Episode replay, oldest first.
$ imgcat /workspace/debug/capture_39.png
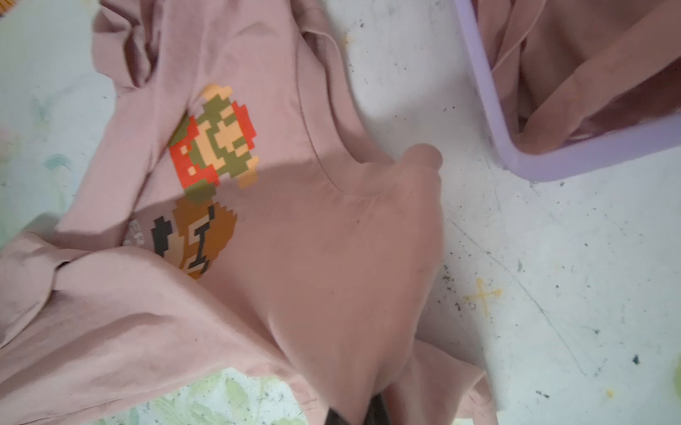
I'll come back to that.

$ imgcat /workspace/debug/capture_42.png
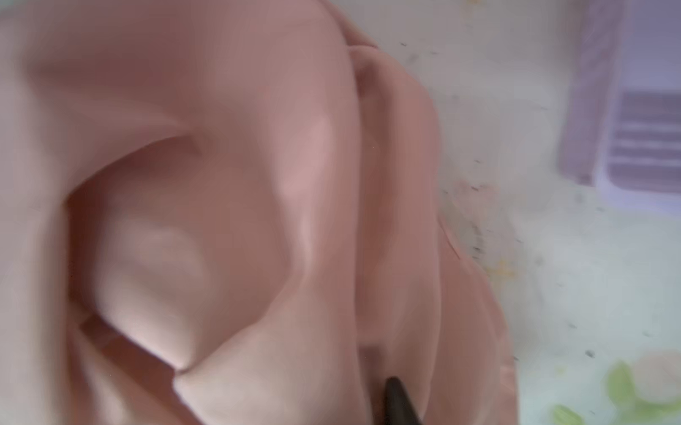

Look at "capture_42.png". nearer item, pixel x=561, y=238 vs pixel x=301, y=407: Pixel x=301, y=407
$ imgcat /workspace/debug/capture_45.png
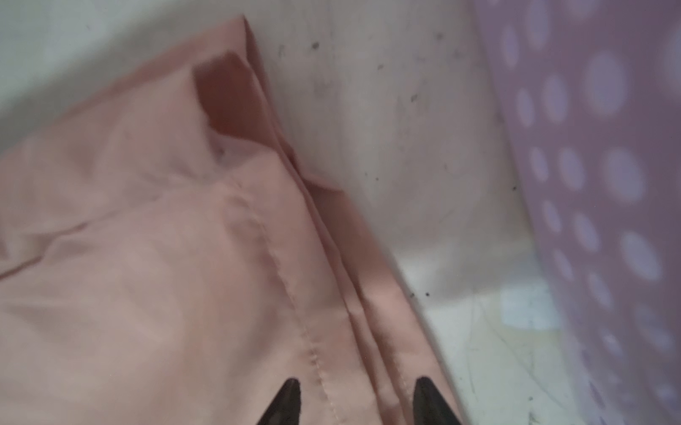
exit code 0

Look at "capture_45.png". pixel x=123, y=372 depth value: 11.6 cm
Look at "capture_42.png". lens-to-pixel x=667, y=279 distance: 20.1 cm
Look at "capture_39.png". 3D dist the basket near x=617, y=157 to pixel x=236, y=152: 25.9 cm
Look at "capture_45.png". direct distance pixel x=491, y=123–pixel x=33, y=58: 16.7 cm
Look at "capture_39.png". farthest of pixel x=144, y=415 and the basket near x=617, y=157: Pixel x=144, y=415
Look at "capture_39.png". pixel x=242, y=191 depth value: 26.6 cm
